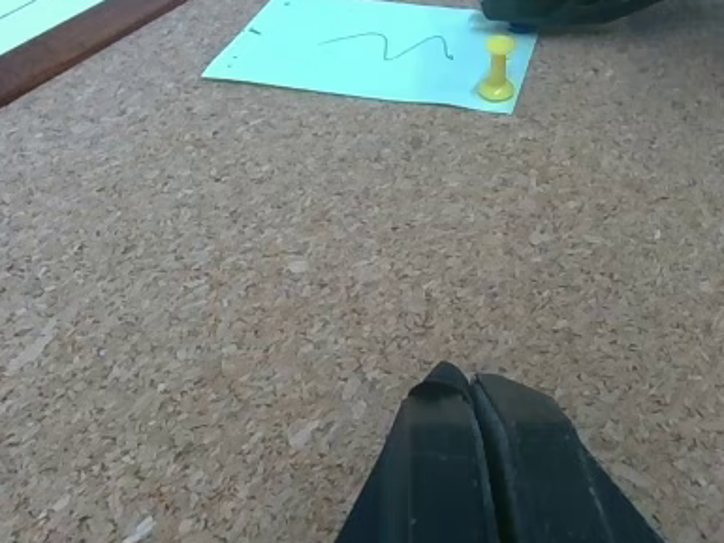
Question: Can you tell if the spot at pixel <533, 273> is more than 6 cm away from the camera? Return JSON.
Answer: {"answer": true}

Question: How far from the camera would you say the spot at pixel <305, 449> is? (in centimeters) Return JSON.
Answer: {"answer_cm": 10.5}

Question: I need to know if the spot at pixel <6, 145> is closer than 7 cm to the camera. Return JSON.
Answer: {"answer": false}

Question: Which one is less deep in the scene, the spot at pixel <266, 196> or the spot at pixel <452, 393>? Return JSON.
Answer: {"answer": "spot at pixel <452, 393>"}

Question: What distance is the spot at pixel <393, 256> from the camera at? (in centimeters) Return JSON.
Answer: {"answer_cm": 13.4}

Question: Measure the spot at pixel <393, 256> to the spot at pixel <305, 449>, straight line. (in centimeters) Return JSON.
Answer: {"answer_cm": 4.3}

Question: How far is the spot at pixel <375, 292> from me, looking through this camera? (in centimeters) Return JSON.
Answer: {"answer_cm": 12.7}

